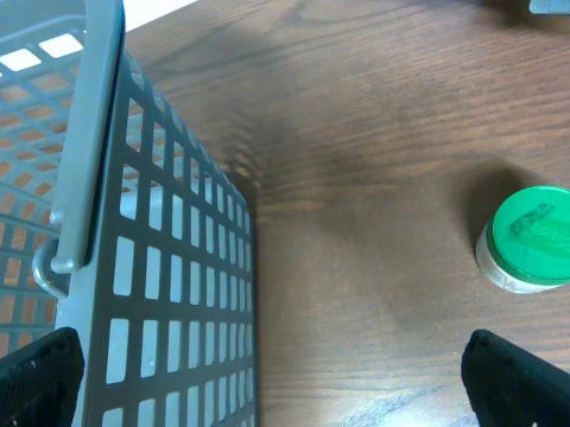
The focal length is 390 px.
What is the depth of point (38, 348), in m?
0.081
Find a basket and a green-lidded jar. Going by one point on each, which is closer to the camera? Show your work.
Basket: pixel (29, 231), depth ≈ 40.7 cm
Green-lidded jar: pixel (544, 239), depth ≈ 25.1 cm
Compare the depths: 25.1 < 40.7
Closer to the camera: green-lidded jar
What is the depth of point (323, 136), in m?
0.421
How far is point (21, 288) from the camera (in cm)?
39.1
